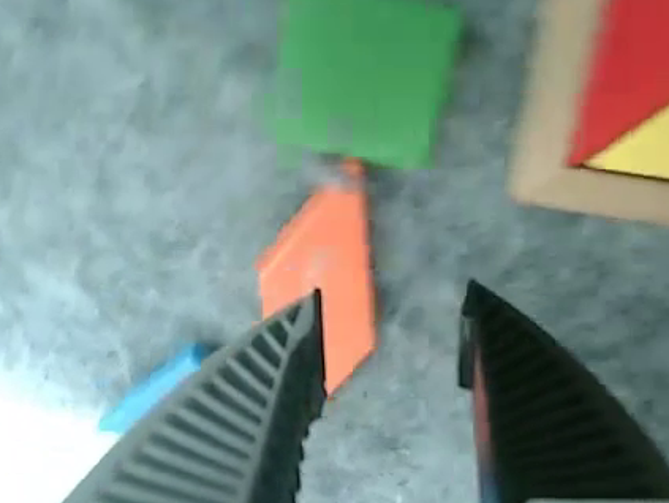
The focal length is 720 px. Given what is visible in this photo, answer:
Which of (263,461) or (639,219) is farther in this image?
(639,219)

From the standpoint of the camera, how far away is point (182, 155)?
0.541 feet

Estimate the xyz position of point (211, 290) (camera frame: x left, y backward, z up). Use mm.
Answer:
(30, -180, -9)

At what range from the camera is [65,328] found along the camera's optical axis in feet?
0.602

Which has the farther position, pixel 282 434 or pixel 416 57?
pixel 416 57

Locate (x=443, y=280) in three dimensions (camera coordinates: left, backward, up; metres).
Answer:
(-0.026, -0.167, -0.007)

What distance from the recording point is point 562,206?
0.149 metres

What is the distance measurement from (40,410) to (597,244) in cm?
14.7

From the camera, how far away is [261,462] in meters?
0.089

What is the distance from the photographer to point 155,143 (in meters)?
0.164

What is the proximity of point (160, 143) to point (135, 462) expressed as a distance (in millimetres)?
91

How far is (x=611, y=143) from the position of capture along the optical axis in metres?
0.141

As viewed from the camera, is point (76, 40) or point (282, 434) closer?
point (282, 434)

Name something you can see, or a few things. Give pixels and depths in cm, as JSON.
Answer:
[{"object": "green square", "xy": [362, 71], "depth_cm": 14.0}]

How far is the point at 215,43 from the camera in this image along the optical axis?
15.4cm

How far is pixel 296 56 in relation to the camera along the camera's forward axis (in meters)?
0.141

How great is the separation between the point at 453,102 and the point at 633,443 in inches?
3.46

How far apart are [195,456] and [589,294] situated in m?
0.106
